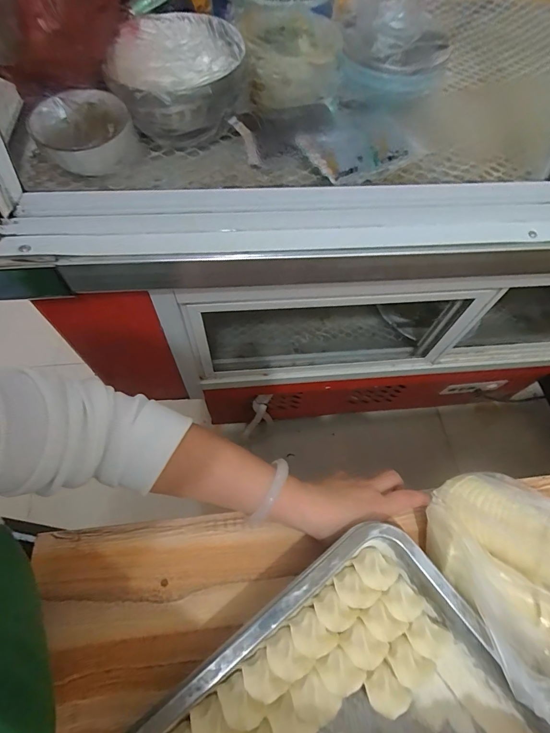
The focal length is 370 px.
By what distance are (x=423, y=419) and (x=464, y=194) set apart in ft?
2.935

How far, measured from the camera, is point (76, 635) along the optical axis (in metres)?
0.326

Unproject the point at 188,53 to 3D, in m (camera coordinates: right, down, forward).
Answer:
(-0.101, -0.368, 0.430)

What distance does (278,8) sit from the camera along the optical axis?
49.1 centimetres

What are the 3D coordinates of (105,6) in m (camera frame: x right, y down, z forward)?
(-0.212, -0.451, 0.458)

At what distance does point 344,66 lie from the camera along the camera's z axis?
44.5 cm

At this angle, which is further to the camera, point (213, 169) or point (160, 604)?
point (213, 169)

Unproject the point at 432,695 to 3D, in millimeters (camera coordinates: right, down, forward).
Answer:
(131, 275, 305)

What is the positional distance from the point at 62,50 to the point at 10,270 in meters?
0.238

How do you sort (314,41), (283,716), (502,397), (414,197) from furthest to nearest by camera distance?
(502,397) → (314,41) → (414,197) → (283,716)

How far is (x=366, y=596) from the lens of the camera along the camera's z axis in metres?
0.313

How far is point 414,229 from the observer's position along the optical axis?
39.5 centimetres

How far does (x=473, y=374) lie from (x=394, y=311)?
8.78 inches

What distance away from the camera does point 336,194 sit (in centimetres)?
37.7

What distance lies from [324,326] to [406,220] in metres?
0.387

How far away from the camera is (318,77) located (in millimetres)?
452

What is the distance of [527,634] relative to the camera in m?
0.293

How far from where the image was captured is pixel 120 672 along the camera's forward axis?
1.039 feet

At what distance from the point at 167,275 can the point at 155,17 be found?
36.7 cm

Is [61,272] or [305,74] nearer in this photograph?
[61,272]

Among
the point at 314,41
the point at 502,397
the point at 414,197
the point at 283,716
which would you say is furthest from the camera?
the point at 502,397

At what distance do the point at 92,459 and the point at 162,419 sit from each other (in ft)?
0.215
